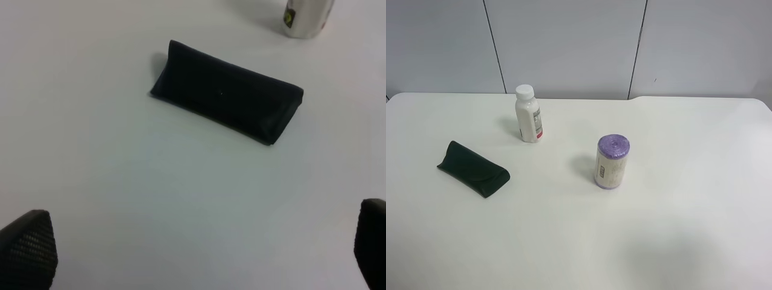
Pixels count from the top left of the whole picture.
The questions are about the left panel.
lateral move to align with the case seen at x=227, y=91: right: 3.5 cm
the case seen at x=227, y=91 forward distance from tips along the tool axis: 28.9 cm
